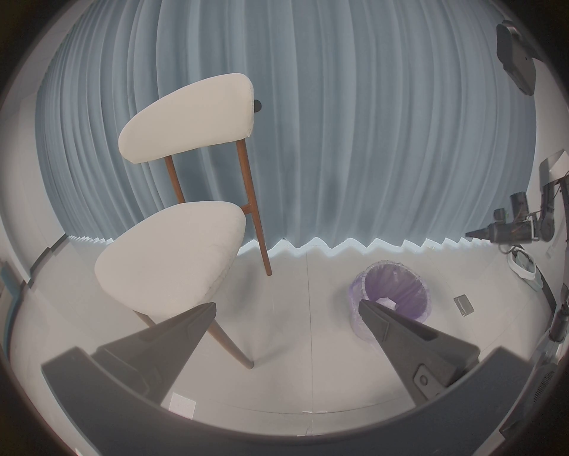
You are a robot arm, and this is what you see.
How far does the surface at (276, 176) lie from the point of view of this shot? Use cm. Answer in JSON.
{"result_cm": 71.0}
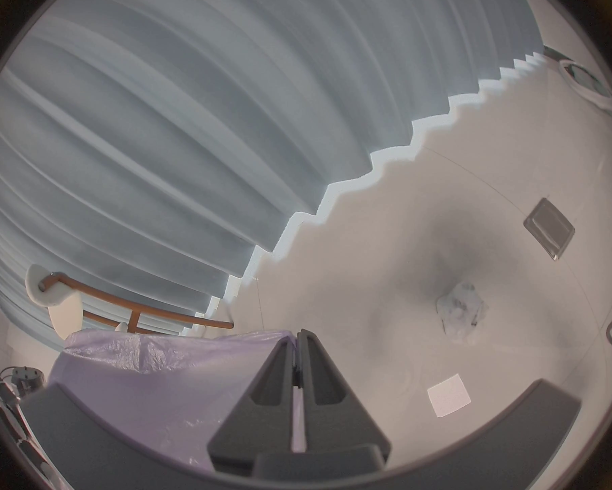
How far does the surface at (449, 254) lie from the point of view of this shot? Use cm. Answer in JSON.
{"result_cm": 32.2}
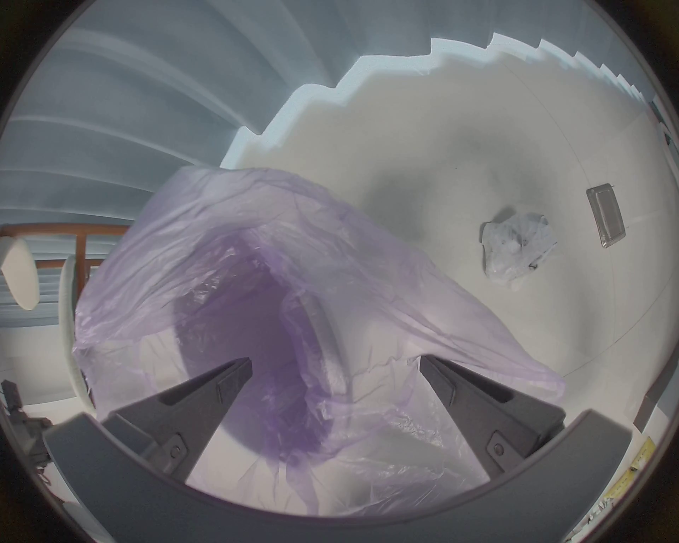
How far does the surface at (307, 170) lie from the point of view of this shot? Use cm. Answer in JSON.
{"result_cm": 37.4}
